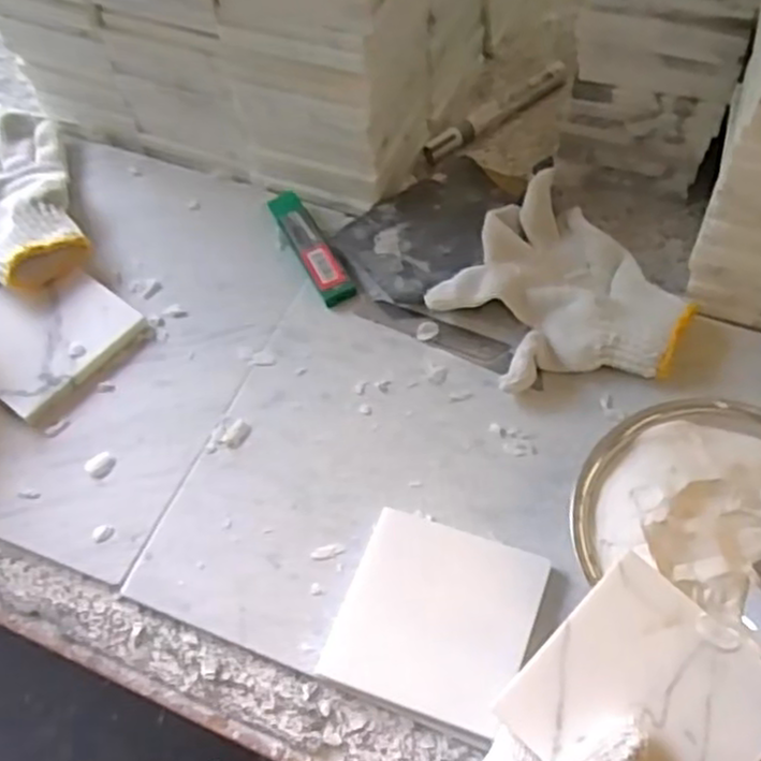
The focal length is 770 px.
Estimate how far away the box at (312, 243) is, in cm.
54.0
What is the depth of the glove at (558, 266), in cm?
48.7
